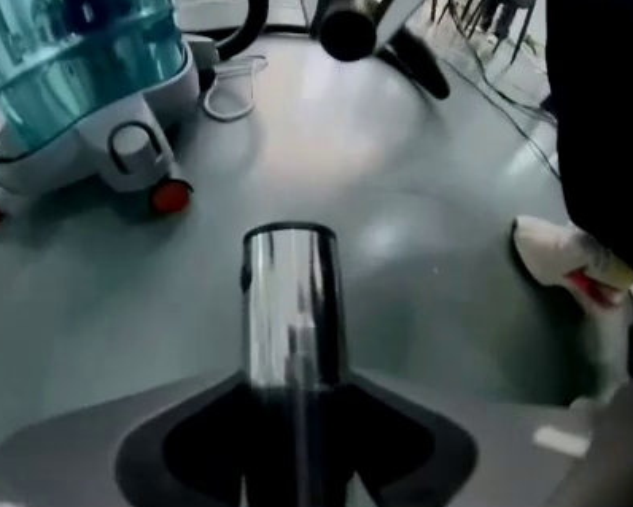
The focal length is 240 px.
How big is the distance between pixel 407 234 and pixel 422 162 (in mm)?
157

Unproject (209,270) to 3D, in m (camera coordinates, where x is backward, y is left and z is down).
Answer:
(-0.216, 0.103, 0.017)

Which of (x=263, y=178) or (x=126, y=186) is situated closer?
(x=126, y=186)

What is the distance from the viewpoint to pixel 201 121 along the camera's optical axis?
1.046ft

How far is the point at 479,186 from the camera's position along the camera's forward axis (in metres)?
0.374

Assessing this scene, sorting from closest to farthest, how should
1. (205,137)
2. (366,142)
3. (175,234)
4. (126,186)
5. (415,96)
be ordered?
(126,186) → (175,234) → (205,137) → (366,142) → (415,96)

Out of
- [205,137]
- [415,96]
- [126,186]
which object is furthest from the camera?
[415,96]

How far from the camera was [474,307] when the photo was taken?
0.261m

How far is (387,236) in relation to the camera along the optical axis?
282 millimetres

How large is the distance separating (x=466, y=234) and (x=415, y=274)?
0.123 m

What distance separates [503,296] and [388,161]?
0.250 metres

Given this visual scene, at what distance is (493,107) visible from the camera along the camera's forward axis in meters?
0.589

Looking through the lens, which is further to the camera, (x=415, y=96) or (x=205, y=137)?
(x=415, y=96)

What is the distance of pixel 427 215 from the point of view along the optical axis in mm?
314

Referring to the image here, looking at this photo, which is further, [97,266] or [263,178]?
[263,178]

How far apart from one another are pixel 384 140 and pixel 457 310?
0.927 ft

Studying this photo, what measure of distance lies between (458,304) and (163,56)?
43.5cm

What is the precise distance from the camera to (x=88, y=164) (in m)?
0.166

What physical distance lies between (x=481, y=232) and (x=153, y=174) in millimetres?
417

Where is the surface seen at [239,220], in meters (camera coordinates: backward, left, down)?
(-0.250, 0.083, -0.037)

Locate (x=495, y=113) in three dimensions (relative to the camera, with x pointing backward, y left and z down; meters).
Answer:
(-0.565, -0.532, -0.402)

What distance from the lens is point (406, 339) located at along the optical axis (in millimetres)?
226

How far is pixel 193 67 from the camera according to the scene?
247mm
